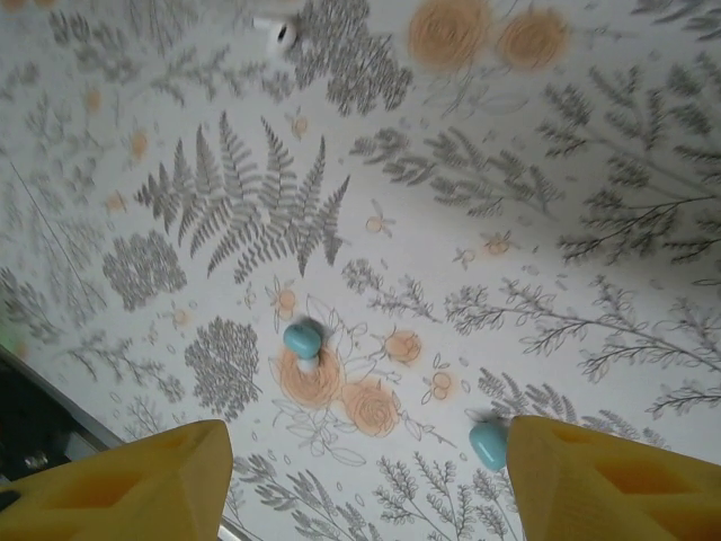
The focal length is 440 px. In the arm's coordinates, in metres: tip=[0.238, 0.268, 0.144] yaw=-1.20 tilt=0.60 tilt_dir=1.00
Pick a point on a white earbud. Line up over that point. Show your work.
White earbud: pixel (282, 28)
Where the gripper would land: (466, 350)
Error right in the picture ~ -0.093 m
Error up in the picture ~ 0.175 m
Picture right, in the arm's axes = (cos(yaw), sin(yaw)) = (cos(-1.20), sin(-1.20)) = (0.362, -0.932)
Picture up, in the arm's axes = (-sin(yaw), cos(yaw)) = (0.932, 0.362)
Move = error right * picture right + error up * picture up = -0.093 * (0.362, -0.932) + 0.175 * (0.932, 0.362) = (0.129, 0.150) m
New position = tip + move = (0.238, 0.268) + (0.129, 0.150) = (0.367, 0.418) m
Length of the move = sqrt(0.129**2 + 0.150**2) = 0.198 m
Lined up before the move (within 0.02 m)? 0.198 >= 0.02, so no
